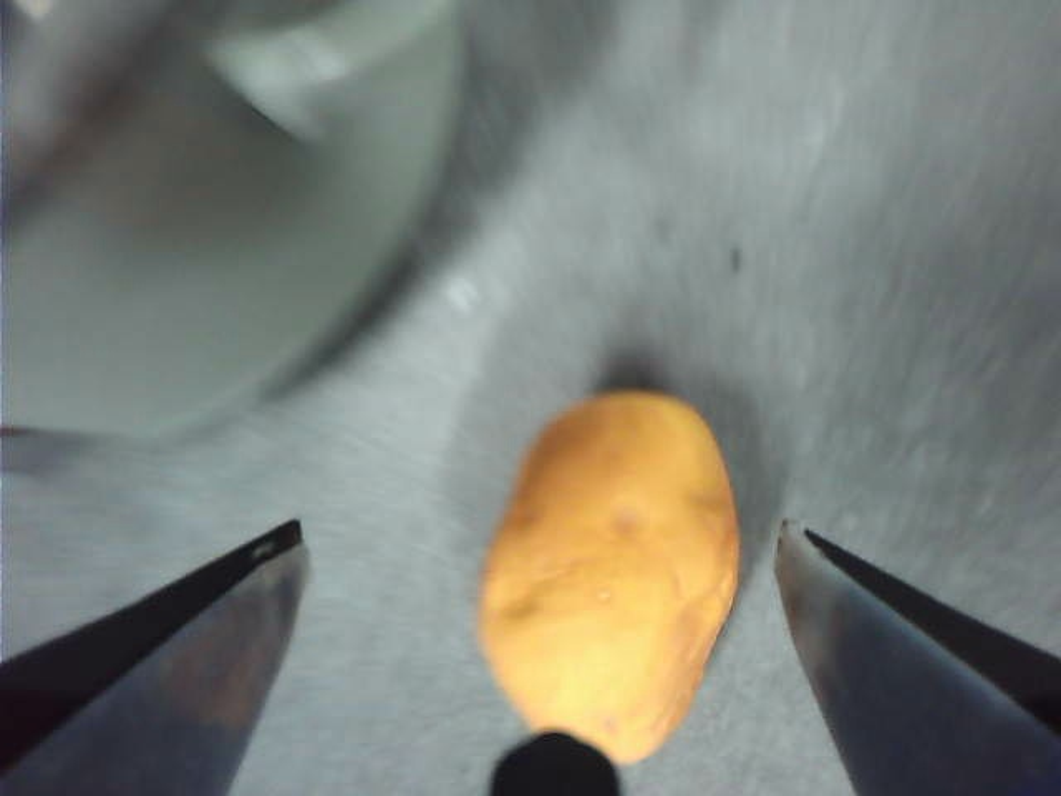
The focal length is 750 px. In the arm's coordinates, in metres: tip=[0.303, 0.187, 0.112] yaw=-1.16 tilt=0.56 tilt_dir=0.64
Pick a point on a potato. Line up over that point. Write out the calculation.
Potato: at (609, 576)
Going straight down, the gripper lands at: (564, 536)
Error right in the image: about 0.010 m
Error up in the image: about -0.009 m
Image right, in the arm's axes = (cos(yaw), sin(yaw)) = (cos(-1.16), sin(-1.16)) = (0.399, -0.917)
Image up, in the arm's axes = (-sin(yaw), cos(yaw)) = (0.917, 0.399)
Move = error right * image right + error up * image up = 0.010 * (0.399, -0.917) + (-0.009) * (0.917, 0.399) = (-0.004, -0.013) m
Target = tip + move = (0.303, 0.187) + (-0.004, -0.013) = (0.299, 0.174) m
Distance to move = sqrt((-0.004)^2 + (-0.013)^2) = 0.014 m
Lined up already (within 0.02 m)? 0.014 < 0.02, so yes
